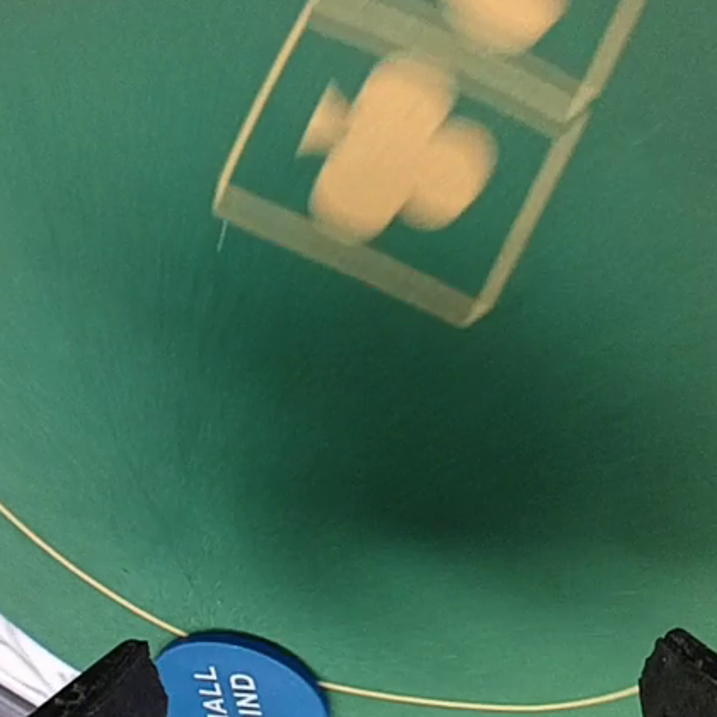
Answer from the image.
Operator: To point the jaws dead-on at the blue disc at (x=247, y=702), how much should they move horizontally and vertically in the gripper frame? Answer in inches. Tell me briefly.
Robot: Move 1.6 inches to the left and 1.7 inches down.
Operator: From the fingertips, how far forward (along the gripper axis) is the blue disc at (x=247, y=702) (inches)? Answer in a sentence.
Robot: The along-axis distance from the fingertips to the blue disc at (x=247, y=702) works out to 0.8 inches.
